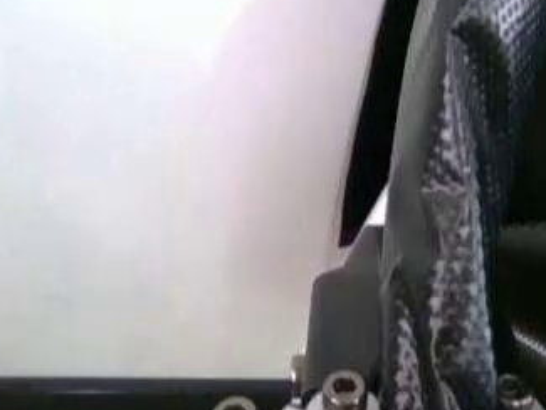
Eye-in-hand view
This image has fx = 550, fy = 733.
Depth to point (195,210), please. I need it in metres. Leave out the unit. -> 0.388
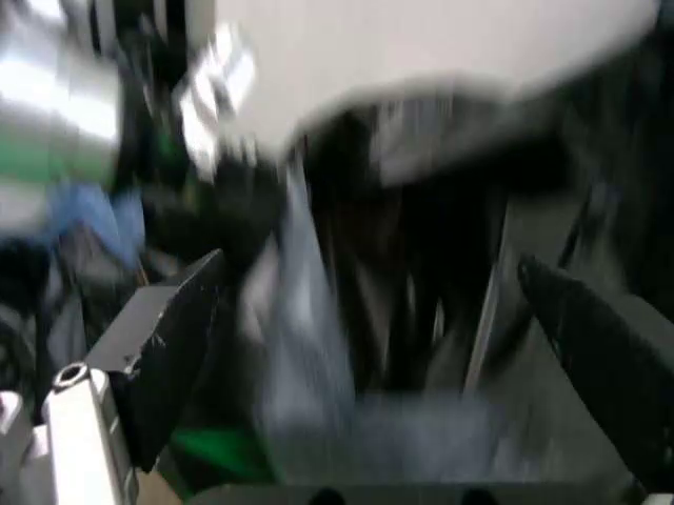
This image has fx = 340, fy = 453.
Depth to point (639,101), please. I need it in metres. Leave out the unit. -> 0.323
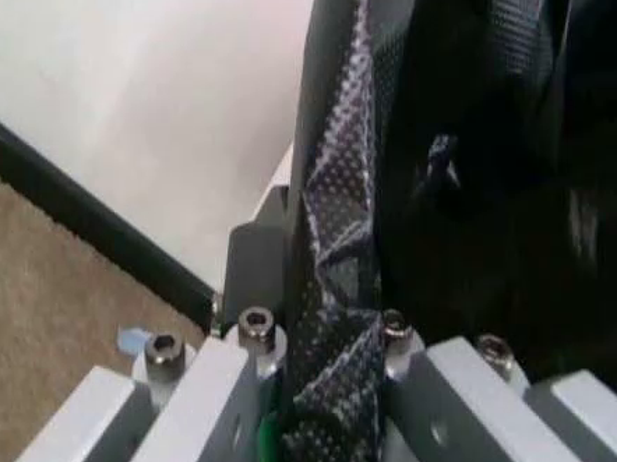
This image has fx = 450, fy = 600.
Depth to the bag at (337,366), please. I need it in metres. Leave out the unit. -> 0.085
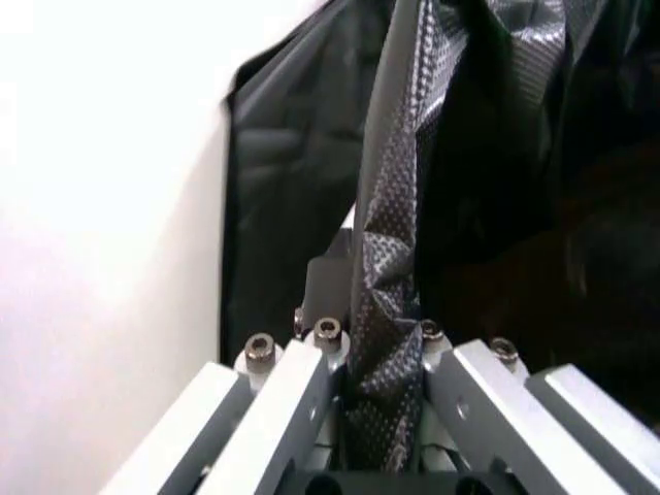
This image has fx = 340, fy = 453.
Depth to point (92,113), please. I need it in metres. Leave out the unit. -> 0.285
